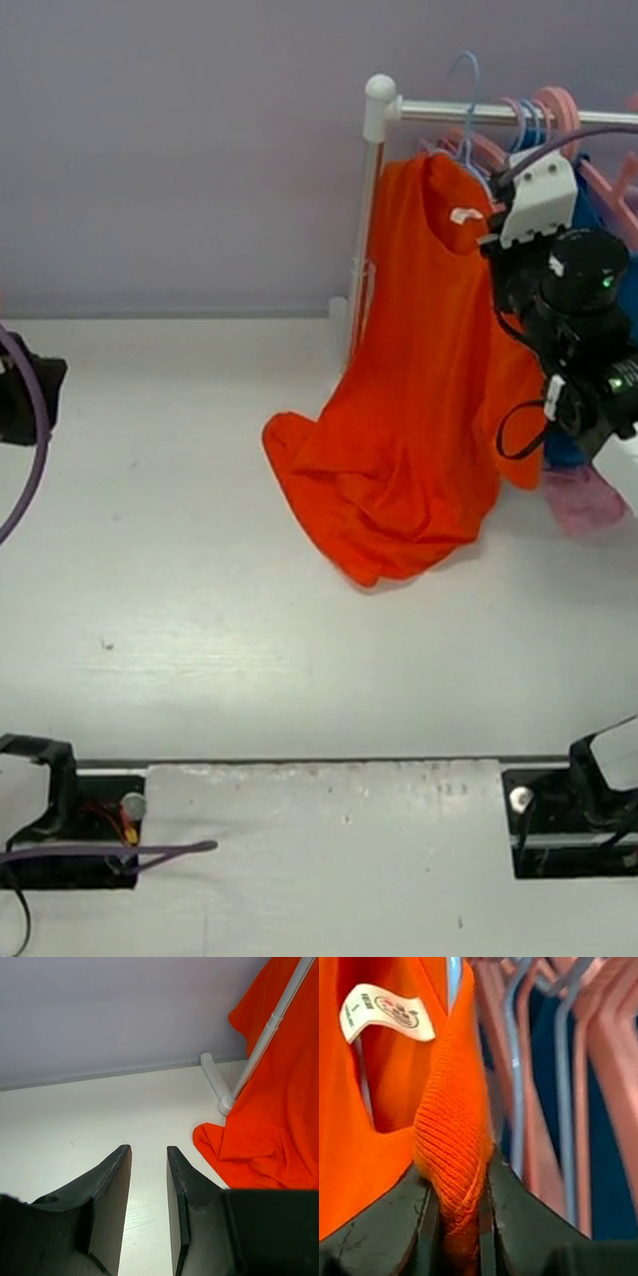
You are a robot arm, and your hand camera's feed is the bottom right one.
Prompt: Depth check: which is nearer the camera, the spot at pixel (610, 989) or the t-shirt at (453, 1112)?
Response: The t-shirt at (453, 1112), I think.

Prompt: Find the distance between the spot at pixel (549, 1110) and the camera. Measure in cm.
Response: Around 27.8 cm.

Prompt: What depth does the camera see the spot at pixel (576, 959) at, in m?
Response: Its depth is about 0.225 m.

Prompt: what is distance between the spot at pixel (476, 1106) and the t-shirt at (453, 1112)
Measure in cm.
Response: Estimated: 0.7 cm.

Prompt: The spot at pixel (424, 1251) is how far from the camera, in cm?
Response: Roughly 8.4 cm.

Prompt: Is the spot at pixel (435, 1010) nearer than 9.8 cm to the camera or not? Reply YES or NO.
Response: NO

